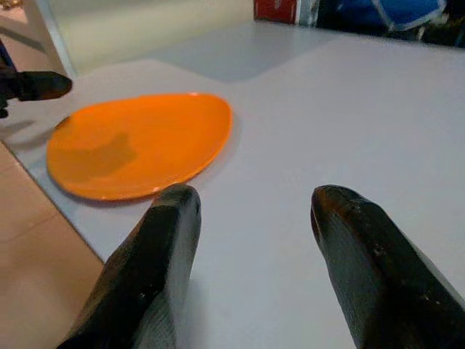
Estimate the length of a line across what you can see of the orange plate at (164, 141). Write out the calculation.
Physical size ~ 20.5 cm
Edge pixels: (47, 162), (229, 131)
Apparent size = sqrt((229 - 47)**2 + (162 - 131)**2) = 185 px
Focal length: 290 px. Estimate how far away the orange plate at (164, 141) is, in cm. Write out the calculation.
Depth = focal length * physical size / apparent size = 290 * 20.5 / 185 = 32.1 cm
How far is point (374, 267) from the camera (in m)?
0.061
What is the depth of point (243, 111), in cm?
39.6
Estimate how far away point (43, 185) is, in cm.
30.2
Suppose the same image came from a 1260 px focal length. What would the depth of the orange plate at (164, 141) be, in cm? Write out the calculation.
Depth = focal length * physical size / apparent size = 1260 * 20.5 / 185 = 139.6 cm
